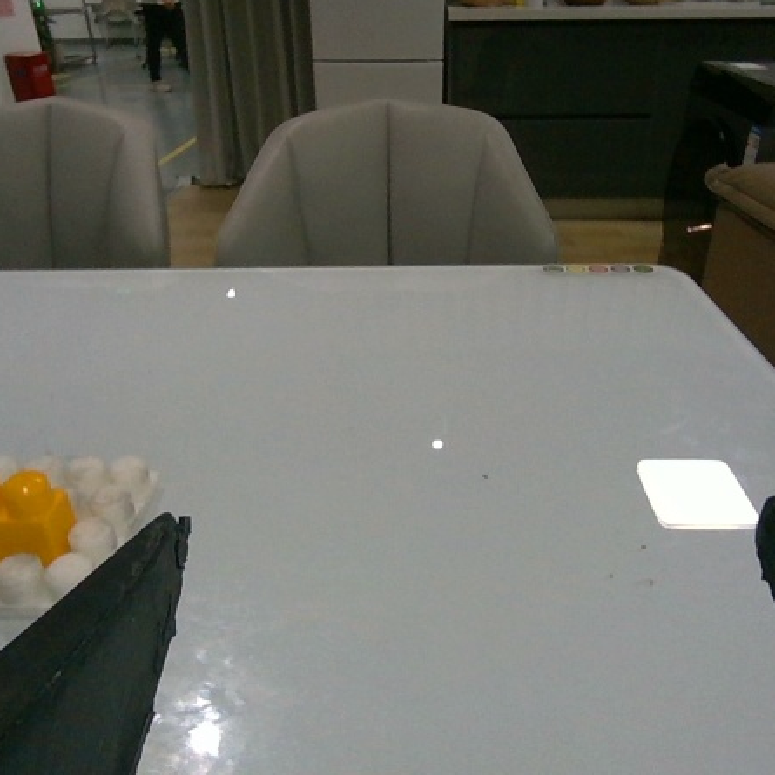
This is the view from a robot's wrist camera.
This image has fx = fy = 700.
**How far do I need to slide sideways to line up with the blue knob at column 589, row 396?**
There isn't a blue knob in this view.

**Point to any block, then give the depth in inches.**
column 11, row 519, 16.3 inches

